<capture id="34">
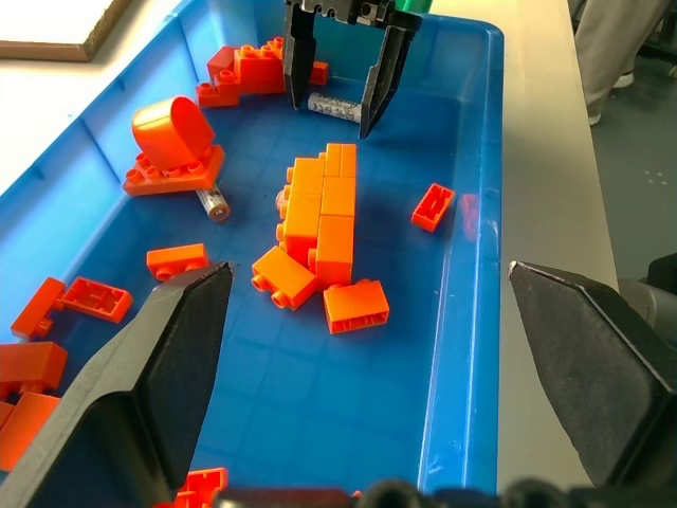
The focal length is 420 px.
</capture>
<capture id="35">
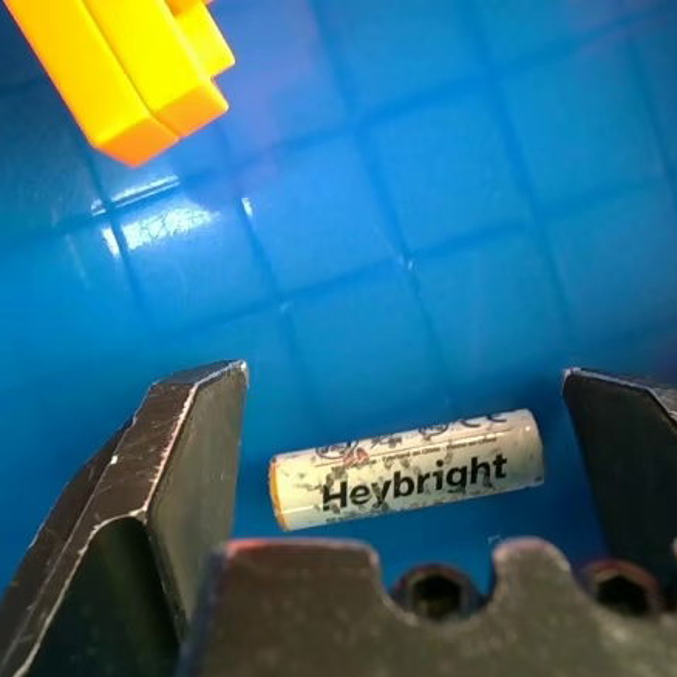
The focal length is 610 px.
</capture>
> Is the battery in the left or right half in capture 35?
right
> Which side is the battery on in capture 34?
left
